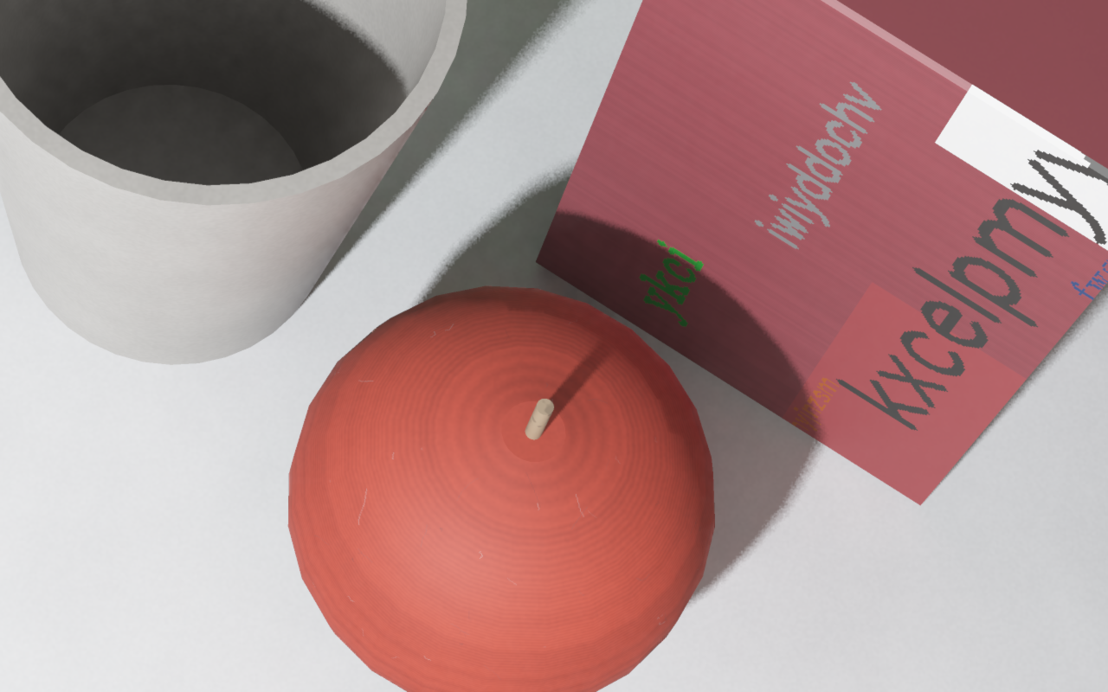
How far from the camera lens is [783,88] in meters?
0.450

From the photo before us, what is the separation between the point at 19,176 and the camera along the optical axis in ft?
1.505

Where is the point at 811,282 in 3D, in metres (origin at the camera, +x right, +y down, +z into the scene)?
(0.040, -0.010, 0.491)

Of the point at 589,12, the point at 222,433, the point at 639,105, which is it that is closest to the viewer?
the point at 639,105

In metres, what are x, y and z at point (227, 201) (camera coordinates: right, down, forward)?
(-0.045, -0.020, 0.437)

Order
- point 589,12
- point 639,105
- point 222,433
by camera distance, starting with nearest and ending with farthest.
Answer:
point 639,105 → point 222,433 → point 589,12

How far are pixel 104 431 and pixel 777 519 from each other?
0.366 ft

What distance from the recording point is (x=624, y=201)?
1.650 feet

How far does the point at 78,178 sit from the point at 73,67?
8.3cm

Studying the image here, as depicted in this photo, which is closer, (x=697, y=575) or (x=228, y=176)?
(x=697, y=575)

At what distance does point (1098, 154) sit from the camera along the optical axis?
0.425m

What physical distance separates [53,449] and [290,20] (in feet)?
0.258

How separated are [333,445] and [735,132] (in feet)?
0.246

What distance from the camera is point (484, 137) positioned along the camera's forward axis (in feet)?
1.791

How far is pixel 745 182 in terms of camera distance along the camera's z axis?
0.477 meters

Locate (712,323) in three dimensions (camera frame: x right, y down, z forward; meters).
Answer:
(0.026, -0.004, 0.520)

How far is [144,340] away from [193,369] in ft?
0.053

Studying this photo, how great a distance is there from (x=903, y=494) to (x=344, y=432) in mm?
111

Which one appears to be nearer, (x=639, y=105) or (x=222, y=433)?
(x=639, y=105)

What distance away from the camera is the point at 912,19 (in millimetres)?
428

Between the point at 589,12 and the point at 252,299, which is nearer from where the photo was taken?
the point at 252,299

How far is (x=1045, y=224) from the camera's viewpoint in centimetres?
44.2

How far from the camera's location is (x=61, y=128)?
52.8 centimetres
